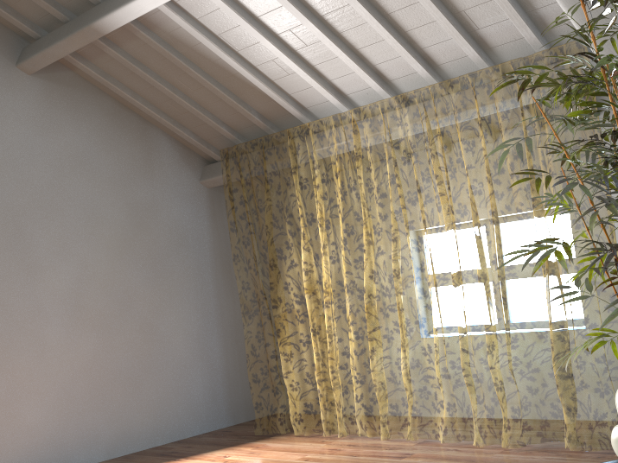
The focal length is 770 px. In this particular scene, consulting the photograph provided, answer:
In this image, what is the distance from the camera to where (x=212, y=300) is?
7421 mm

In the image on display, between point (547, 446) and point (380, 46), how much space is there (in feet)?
9.75

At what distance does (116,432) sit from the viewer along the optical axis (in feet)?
21.2

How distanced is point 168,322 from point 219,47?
2606 millimetres

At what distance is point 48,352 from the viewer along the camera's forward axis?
6136 mm

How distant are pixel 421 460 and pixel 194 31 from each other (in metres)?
3.43

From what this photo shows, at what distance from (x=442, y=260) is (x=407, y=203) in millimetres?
1333

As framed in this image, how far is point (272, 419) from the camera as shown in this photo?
54.8 ft

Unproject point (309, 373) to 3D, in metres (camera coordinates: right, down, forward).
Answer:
(0.02, 3.06, 16.58)

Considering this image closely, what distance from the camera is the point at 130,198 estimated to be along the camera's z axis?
6.89m

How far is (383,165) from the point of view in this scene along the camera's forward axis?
50.1 feet

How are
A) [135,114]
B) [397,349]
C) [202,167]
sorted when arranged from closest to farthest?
[135,114]
[202,167]
[397,349]

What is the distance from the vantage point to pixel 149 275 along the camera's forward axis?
6935 mm

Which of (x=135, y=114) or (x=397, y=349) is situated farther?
(x=397, y=349)

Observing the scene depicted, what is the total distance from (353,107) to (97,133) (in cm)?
227

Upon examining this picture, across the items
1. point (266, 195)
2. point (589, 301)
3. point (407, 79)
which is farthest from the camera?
point (266, 195)

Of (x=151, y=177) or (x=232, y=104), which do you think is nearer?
(x=232, y=104)

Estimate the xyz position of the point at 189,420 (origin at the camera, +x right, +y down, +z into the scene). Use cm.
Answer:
(-108, 172, 704)

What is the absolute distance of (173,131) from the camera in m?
7.24

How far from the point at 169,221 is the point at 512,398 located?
7732 millimetres

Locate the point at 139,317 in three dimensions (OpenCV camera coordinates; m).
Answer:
(-1.48, 0.75, 6.80)

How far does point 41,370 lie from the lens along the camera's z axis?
239 inches
